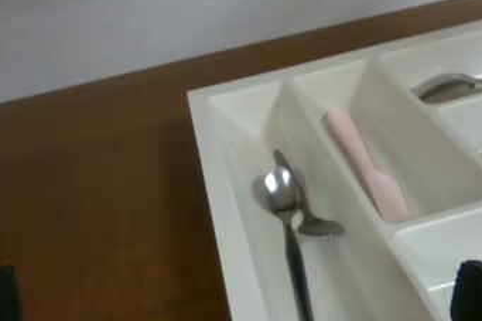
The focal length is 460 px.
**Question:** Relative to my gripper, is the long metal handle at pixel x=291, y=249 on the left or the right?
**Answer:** I'm going with right.

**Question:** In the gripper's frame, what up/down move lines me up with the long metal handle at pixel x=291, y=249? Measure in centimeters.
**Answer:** It's 14.5 centimeters down in the gripper's frame.

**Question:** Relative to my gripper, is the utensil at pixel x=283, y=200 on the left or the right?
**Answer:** I'm going with right.

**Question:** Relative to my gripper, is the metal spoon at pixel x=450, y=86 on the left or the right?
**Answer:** I'm going with right.

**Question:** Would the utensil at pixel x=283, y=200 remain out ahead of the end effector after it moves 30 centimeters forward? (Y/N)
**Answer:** N

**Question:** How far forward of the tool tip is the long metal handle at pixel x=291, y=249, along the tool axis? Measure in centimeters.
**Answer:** I'd say 17.7 centimeters.

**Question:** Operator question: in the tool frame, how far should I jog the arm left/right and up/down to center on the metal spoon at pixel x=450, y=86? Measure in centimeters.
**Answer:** Go 20.3 centimeters right and 8.8 centimeters down.

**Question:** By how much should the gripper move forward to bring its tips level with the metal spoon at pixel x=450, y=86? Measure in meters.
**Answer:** Estimated 0.340 meters.

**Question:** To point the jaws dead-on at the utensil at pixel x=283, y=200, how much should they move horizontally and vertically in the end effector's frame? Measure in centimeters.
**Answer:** It's 3.4 centimeters right and 13.0 centimeters down.

